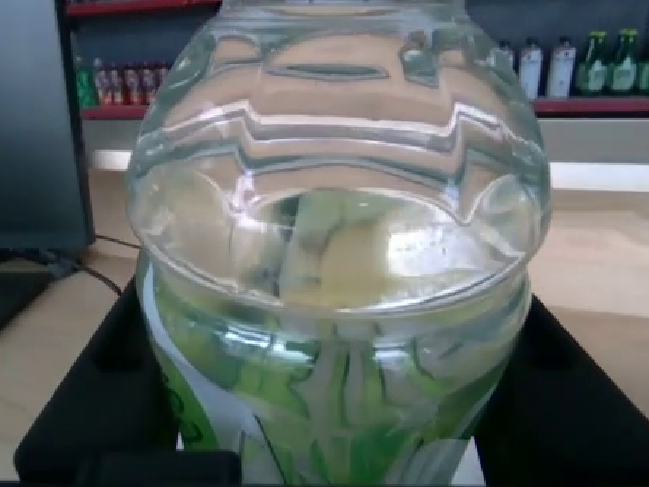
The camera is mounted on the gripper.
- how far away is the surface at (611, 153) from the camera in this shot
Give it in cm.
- Approx. 32.8 cm
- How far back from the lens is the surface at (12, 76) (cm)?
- Approx. 36.1 cm
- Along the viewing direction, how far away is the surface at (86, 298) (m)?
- Approx. 0.507 m
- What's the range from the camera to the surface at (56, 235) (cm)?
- Approx. 39.0 cm
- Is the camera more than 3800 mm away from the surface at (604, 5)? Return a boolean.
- False
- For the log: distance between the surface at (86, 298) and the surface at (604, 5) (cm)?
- Approx. 171.3 cm
